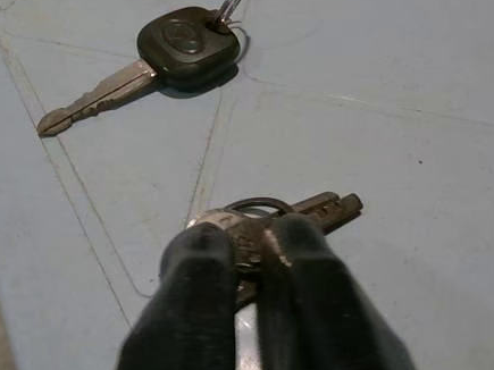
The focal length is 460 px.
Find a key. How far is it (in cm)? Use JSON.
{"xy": [187, 48], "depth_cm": 15.2}
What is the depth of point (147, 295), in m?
0.109
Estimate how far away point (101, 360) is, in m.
0.100
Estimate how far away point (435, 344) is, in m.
0.099
